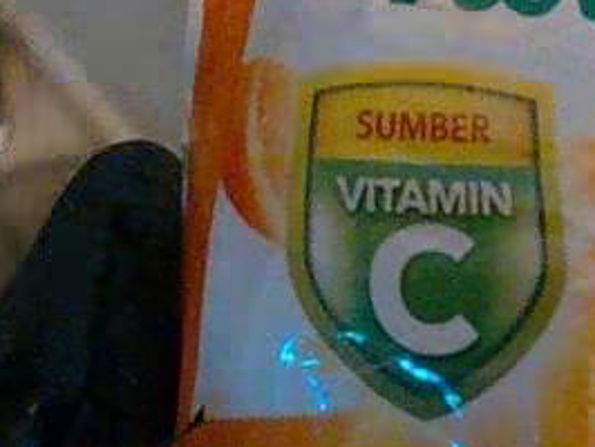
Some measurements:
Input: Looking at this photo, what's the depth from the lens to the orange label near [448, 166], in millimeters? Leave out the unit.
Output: 64
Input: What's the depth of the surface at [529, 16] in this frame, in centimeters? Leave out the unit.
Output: 6.4
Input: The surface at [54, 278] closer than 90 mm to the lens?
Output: Yes
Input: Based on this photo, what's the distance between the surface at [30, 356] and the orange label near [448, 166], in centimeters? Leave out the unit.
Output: 3.2
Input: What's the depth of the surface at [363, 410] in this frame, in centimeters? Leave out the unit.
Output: 6.5
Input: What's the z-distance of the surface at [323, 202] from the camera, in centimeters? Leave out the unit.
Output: 6.5
